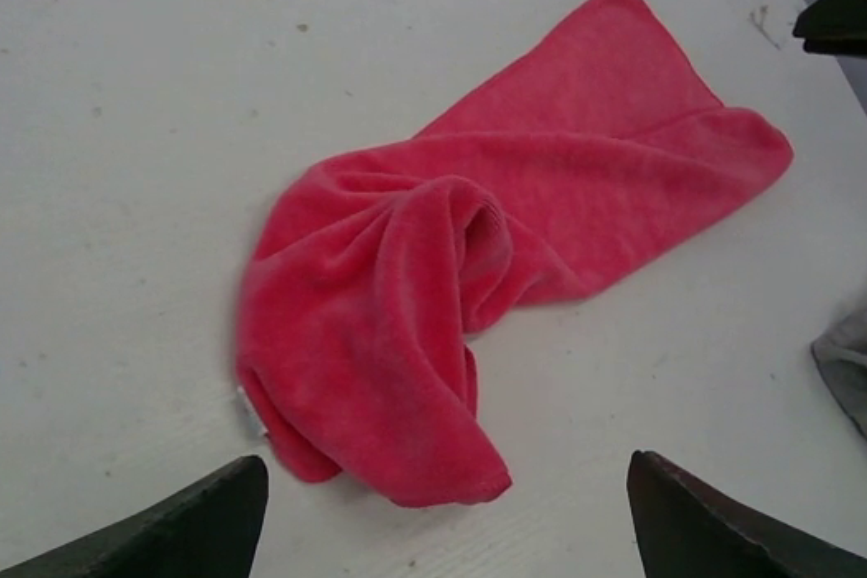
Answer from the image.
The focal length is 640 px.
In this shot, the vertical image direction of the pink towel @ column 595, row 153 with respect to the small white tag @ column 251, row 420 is up.
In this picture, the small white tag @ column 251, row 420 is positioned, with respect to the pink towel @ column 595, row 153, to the left.
